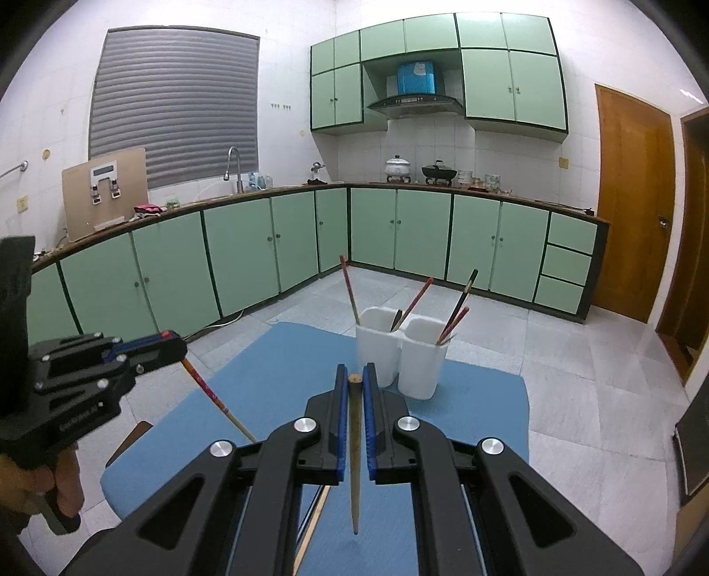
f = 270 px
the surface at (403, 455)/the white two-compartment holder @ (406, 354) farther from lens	The white two-compartment holder @ (406, 354)
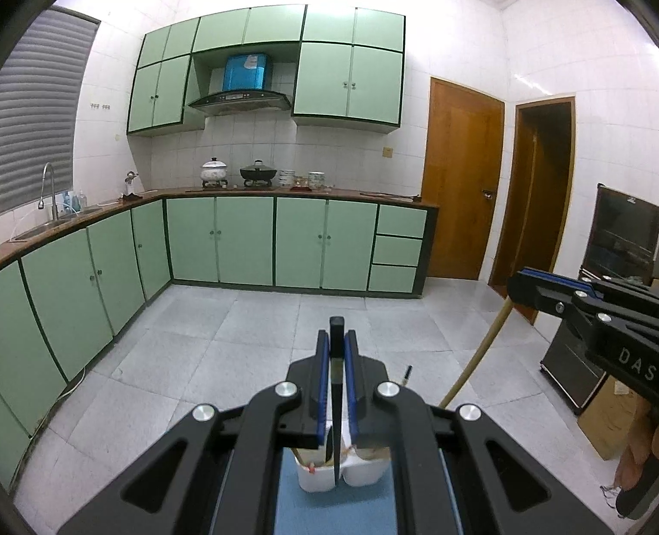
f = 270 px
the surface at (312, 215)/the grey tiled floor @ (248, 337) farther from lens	The surface at (312, 215)
